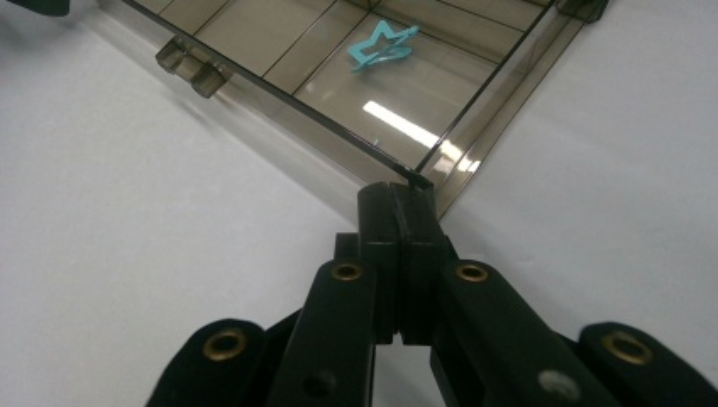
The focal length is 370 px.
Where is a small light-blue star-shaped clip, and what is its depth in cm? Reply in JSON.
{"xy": [392, 51], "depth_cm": 15.1}
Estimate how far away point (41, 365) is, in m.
0.126
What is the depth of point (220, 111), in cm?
15.6
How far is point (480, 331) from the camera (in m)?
0.055
